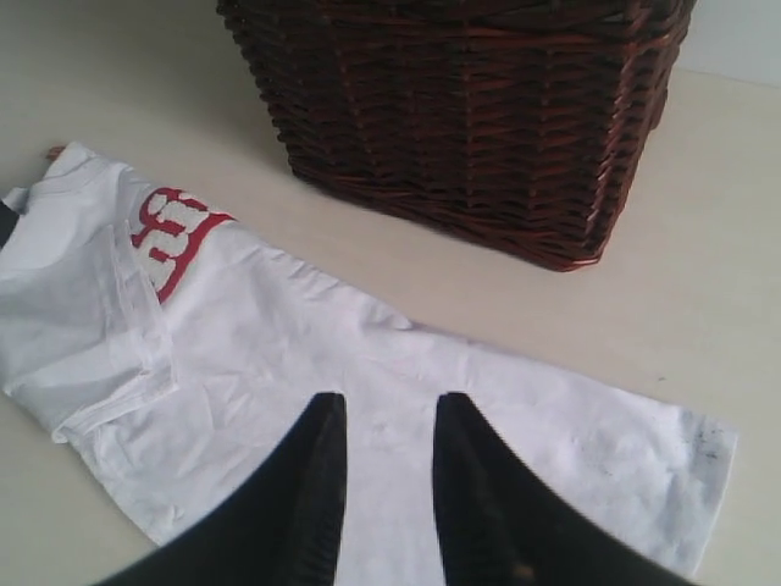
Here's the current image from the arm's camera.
Operator: Which way must you shift to be aligned with the cloth at (245,332): left or right?
Robot: left
Operator: Sideways move to line up with the basket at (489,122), please. Answer in mm. Digits only. Count left as positive.
Robot: -65
Operator: How far is the cloth at (245,332) beyond where the jaws currently end, along the gripper axis (mm)? Digits only.
Robot: 327
Operator: With 420 mm more along my pointing direction, would I still be short of the basket? Reply YES or NO.
Robot: NO
Operator: Find how much the basket is above or below the end effector axis, per the wrist camera. Answer in mm. Digits only. Count up as positive.
Robot: +29
